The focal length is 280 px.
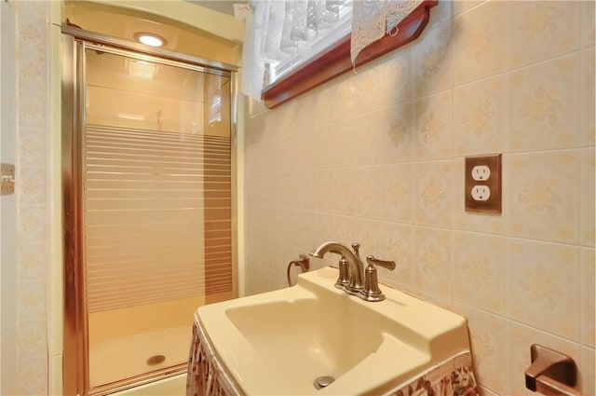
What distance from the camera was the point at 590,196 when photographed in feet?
1.47

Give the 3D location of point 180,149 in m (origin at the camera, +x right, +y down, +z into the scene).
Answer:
(-0.72, -0.30, 1.74)

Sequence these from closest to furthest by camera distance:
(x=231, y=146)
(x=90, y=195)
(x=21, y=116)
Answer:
(x=21, y=116)
(x=90, y=195)
(x=231, y=146)

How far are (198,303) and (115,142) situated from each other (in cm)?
106

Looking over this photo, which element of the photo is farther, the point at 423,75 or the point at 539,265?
the point at 423,75

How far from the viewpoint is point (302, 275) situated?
0.96m

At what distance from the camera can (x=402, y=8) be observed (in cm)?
60

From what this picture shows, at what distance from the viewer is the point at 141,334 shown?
174 centimetres

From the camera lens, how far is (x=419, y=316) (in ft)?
2.08

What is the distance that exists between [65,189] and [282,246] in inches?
42.1

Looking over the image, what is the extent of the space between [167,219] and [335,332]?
4.24 ft

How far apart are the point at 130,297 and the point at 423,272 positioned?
1.57 metres

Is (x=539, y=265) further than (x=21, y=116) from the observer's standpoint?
No

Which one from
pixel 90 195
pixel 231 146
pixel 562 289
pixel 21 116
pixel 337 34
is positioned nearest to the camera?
pixel 562 289

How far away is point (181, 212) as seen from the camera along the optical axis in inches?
69.1

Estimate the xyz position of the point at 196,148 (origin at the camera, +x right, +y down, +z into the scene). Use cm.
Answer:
(-63, -31, 178)

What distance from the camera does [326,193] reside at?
105 centimetres

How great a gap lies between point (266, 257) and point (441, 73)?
1.16 metres

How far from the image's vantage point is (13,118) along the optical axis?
1.22m

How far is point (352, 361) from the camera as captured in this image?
77 centimetres

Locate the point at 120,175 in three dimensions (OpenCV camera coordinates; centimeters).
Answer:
(-98, -12, 158)

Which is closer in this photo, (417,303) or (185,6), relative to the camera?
(417,303)

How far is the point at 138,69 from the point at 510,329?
2012mm
